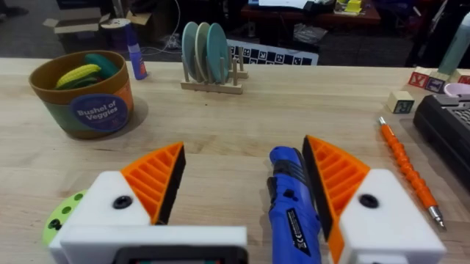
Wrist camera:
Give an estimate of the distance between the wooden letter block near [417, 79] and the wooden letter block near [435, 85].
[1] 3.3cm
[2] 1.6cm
1
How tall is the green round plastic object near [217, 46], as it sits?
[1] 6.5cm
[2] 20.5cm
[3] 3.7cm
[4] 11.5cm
4
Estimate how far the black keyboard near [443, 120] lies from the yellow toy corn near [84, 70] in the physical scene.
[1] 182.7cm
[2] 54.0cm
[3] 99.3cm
2
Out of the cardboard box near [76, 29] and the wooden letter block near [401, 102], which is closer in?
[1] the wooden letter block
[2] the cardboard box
1
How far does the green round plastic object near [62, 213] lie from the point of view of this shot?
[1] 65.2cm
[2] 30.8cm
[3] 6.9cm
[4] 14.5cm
2
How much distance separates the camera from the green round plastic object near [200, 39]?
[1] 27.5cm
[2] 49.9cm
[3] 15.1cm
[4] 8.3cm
2
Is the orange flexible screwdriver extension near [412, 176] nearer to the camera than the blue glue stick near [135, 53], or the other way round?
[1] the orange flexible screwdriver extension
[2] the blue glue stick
1
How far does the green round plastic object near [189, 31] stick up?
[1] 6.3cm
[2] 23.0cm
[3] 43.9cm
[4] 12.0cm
4
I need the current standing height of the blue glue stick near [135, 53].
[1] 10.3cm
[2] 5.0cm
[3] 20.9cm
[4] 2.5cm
1
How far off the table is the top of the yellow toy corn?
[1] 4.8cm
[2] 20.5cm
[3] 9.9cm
3
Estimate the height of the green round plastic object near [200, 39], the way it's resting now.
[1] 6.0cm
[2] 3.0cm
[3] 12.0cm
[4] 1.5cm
3
